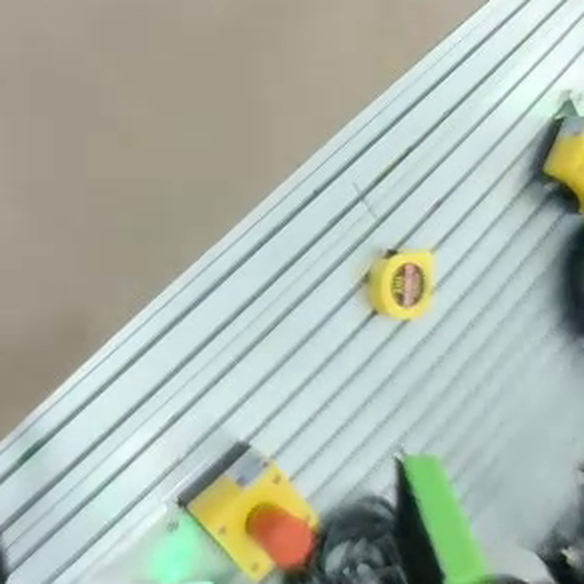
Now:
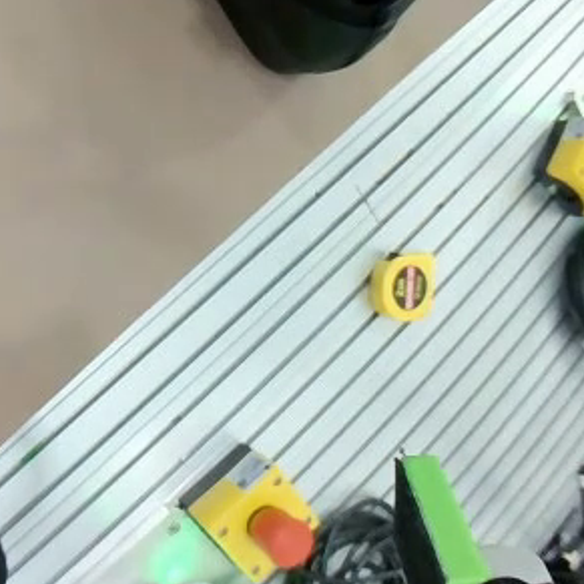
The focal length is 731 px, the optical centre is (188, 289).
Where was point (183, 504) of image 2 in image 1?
[182, 502]
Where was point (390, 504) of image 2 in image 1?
[389, 502]
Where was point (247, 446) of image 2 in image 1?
[246, 444]
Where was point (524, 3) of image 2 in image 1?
[522, 1]
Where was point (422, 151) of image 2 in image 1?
[420, 149]
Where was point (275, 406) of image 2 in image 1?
[274, 403]
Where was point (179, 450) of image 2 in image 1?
[178, 447]
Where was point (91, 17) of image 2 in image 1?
[90, 15]
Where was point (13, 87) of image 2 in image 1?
[12, 86]
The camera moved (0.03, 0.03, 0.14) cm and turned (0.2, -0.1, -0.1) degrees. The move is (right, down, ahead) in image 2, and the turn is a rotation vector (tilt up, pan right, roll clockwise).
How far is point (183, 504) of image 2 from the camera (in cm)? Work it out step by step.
Same point in image 1: (182, 502)
Lens distortion: too large to triangulate
Depth ≈ 57.6 cm
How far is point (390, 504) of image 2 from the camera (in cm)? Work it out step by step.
Same point in image 1: (389, 502)
Lens distortion: too large to triangulate
Depth ≈ 65.4 cm
